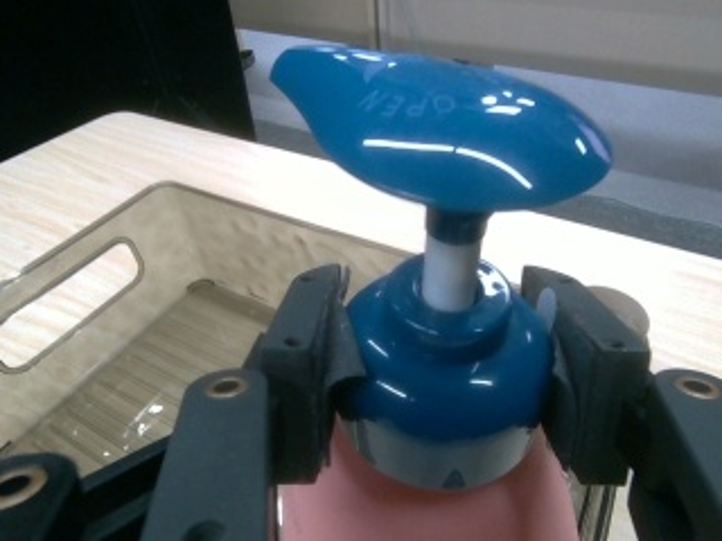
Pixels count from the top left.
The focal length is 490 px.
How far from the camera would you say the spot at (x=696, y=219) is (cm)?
Approx. 140.5 cm.
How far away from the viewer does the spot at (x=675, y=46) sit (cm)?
Approx. 120.9 cm.
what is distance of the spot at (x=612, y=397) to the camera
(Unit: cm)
Approx. 6.6 cm.
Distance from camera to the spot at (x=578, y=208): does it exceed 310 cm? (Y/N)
N.
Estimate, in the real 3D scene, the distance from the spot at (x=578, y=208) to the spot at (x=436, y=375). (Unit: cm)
Approx. 159.9 cm.
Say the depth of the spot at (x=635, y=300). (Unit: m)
Approx. 0.291 m.
